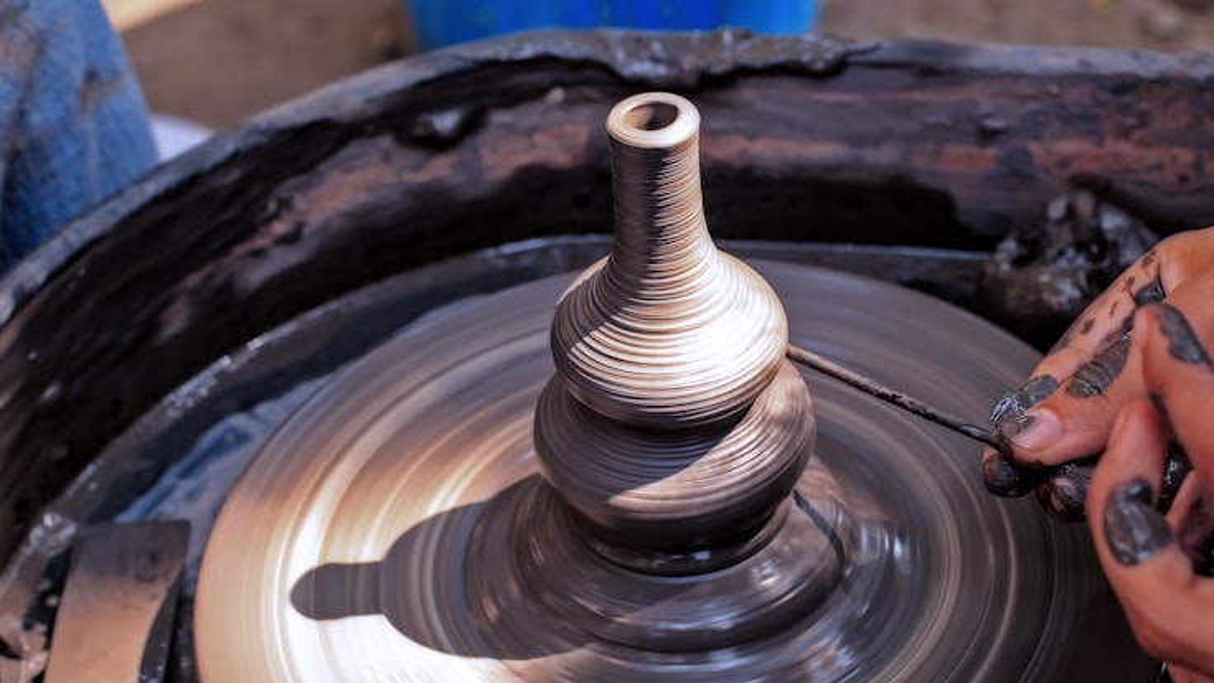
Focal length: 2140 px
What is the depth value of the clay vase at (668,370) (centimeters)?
58 cm
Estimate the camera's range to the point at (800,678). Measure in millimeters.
611 mm
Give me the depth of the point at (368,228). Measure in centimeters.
78 cm
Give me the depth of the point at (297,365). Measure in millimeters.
761 mm
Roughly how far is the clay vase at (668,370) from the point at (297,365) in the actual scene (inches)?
9 in
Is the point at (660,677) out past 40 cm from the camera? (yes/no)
Yes
